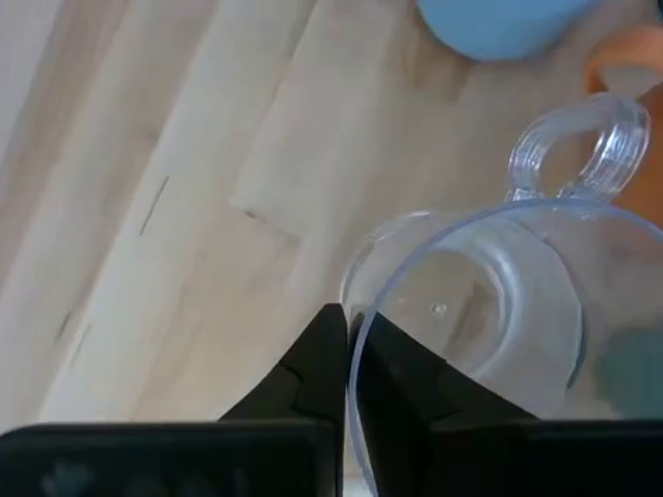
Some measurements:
I'd like the distance from the camera to the spot at pixel [403, 372].

The z-distance from the camera to the spot at pixel [403, 372] is 74 millimeters.

From where the camera is, is the spot at pixel [482, 134] the more distant one compared to the spot at pixel [611, 459]? Reply YES or NO.

YES

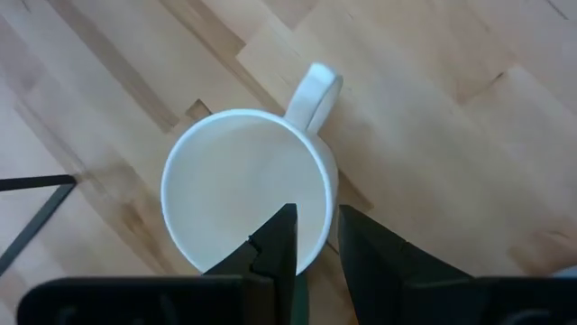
I'd like the distance from the camera to the plain white mug at [243, 184].

The z-distance from the camera to the plain white mug at [243, 184] is 179 millimeters.

From where the camera is, is the spot at pixel [108, 15] the more distant one compared to the spot at pixel [527, 21]? Reply YES or NO.

YES

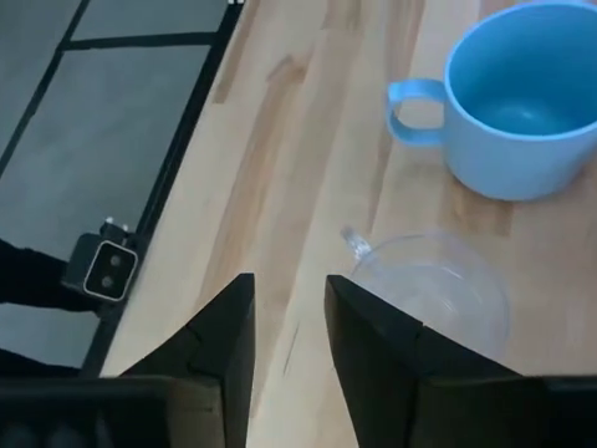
I'd like the distance from the camera to the spot at pixel [251, 249].

The z-distance from the camera to the spot at pixel [251, 249] is 326 millimeters.

From where the camera is, is the spot at pixel [520, 26] the more distant one compared to the spot at pixel [545, 207]? Reply YES or NO.

NO

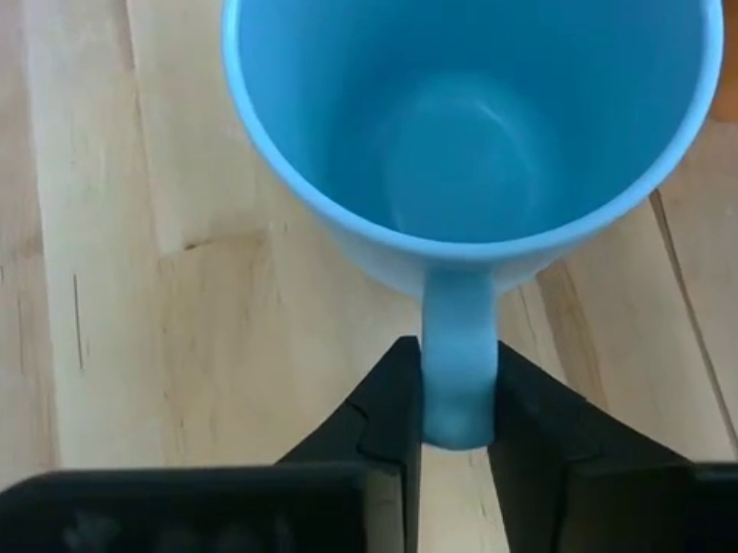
I'd like the distance from the camera to the spot at pixel [59, 381].

The z-distance from the camera to the spot at pixel [59, 381] is 196 millimeters.

From where the camera is, is the spot at pixel [191, 358] the more distant one compared to the blue mug at [472, 131]? Reply YES or NO.

YES

